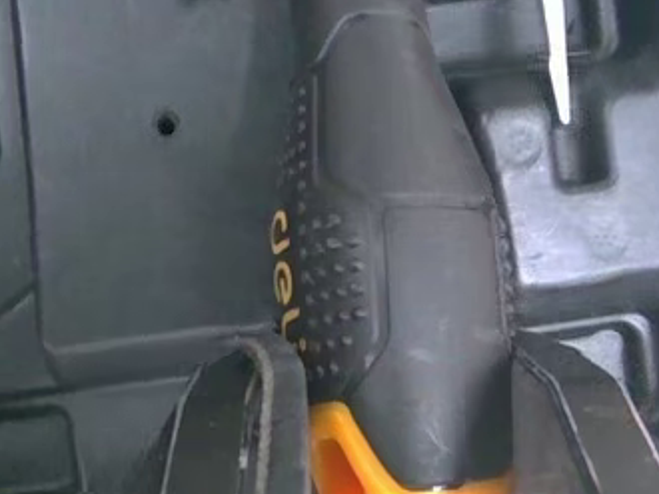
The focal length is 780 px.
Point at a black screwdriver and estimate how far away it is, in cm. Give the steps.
Position in the image: (386, 187)
Opposite edges: (283, 200), (487, 177)
Span in the image = √((487 - 283)² + (200 - 177)²) = 205 px
Physical span ≈ 2.4 cm
Depth = focal length · physical span / span in the image = 780 · 2.4 / 205 = 9.1 cm
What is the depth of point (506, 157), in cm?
11.8
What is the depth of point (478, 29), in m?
0.125
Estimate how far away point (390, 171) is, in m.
0.087
